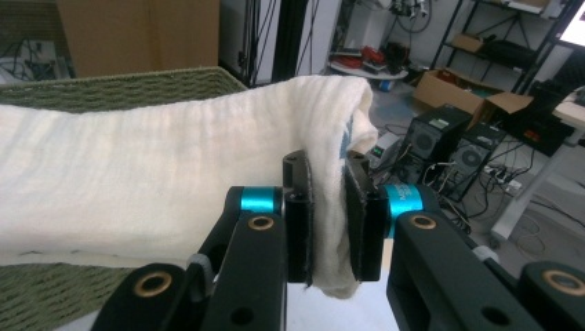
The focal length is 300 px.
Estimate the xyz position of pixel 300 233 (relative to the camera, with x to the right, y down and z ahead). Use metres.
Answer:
(0.002, 0.018, 0.078)

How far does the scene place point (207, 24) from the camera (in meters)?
1.754

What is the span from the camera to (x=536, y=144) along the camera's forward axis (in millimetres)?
2249

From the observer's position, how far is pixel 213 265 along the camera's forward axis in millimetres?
67

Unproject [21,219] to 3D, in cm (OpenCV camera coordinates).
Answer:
(-11.0, 2.2, 12.1)

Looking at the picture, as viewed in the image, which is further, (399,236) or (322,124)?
(322,124)

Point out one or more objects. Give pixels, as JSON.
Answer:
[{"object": "towel", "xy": [173, 186]}]

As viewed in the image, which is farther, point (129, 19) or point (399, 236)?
point (129, 19)

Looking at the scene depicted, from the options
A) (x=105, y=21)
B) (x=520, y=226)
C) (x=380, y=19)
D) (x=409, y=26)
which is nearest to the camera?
(x=105, y=21)

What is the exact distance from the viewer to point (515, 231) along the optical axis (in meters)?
1.484

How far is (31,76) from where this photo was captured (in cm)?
160.5

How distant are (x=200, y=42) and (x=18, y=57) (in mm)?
979

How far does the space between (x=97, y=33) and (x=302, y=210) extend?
69.34 inches

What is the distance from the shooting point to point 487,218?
1526mm

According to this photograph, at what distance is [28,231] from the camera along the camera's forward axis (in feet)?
0.386

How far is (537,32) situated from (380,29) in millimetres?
1242

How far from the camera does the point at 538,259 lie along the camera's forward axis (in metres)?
1.354

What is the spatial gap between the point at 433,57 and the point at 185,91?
3.052 metres
